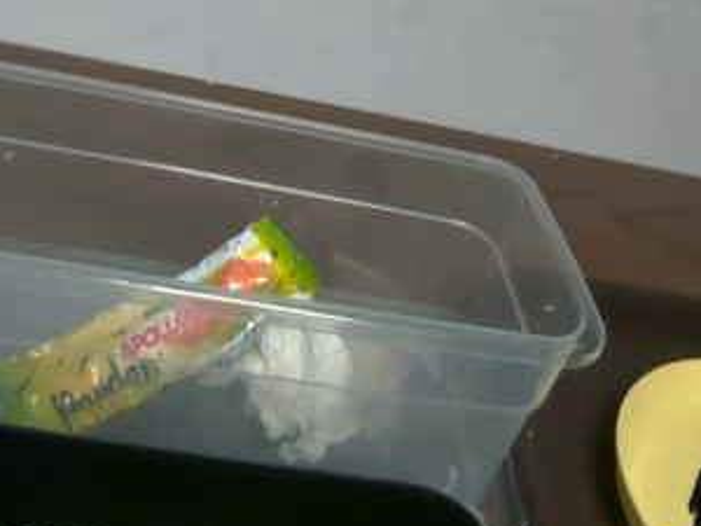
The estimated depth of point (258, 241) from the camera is thirty-three centimetres.
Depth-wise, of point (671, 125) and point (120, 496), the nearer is point (120, 496).
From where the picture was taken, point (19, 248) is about thirty-five centimetres away.
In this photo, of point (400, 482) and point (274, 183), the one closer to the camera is point (400, 482).
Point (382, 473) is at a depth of twenty-seven centimetres.
